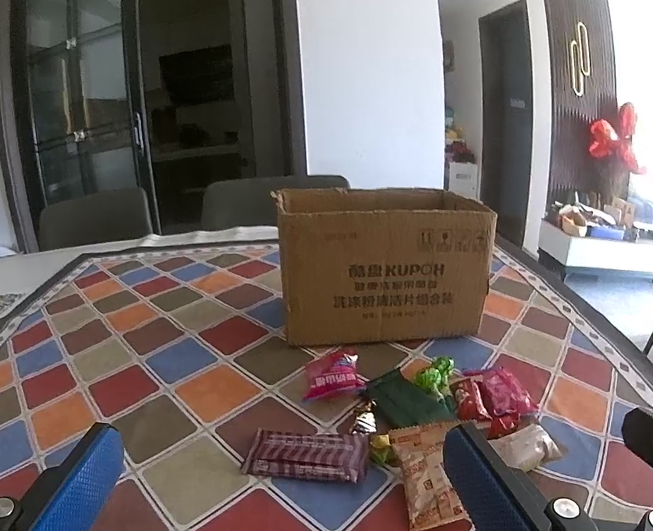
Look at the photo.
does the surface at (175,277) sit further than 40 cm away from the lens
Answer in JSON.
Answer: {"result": true}
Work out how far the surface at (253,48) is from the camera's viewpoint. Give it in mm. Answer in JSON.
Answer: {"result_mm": 1554}
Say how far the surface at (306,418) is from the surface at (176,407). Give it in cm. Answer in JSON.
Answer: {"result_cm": 12.5}
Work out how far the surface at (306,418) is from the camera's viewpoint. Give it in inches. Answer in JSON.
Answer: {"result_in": 12.5}
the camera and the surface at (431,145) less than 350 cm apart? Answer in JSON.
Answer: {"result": true}
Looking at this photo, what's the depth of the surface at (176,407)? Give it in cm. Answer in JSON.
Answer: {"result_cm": 32.7}
